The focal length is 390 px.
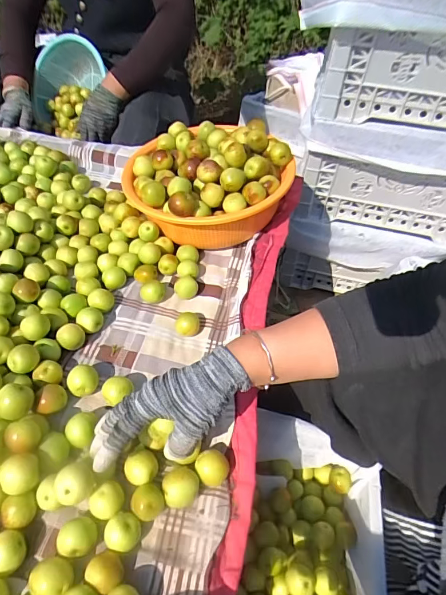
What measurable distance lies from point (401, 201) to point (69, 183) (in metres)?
0.663

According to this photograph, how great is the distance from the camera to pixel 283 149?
573 millimetres

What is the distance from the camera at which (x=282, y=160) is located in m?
0.582

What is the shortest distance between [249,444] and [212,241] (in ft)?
0.964

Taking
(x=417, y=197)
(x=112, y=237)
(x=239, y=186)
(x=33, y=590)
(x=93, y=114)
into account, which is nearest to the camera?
(x=33, y=590)

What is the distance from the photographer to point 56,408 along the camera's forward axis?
0.423 meters

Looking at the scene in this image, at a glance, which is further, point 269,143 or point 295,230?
point 295,230

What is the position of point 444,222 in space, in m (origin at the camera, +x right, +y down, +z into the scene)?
(0.475, -0.161, 0.835)

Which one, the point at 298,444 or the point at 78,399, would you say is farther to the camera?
the point at 298,444

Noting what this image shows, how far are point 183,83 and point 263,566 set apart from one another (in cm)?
112.2

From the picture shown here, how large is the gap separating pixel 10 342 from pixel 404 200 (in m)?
0.774

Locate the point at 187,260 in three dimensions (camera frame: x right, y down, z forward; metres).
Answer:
(-0.051, -0.054, 0.569)

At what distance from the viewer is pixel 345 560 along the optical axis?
21.25 inches

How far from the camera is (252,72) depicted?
1740 millimetres

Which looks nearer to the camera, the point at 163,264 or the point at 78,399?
the point at 78,399

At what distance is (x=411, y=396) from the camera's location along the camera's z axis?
393 mm

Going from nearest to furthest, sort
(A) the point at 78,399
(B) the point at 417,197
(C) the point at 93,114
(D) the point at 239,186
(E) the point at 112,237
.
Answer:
(A) the point at 78,399
(D) the point at 239,186
(E) the point at 112,237
(B) the point at 417,197
(C) the point at 93,114

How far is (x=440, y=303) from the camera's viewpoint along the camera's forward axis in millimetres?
319

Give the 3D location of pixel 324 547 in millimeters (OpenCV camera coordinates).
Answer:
(136, 335, 523)

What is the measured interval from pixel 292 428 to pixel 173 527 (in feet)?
0.845

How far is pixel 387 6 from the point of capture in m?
0.571

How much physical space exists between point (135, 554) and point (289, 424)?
28.8 centimetres

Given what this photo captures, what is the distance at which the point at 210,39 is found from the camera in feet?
5.878
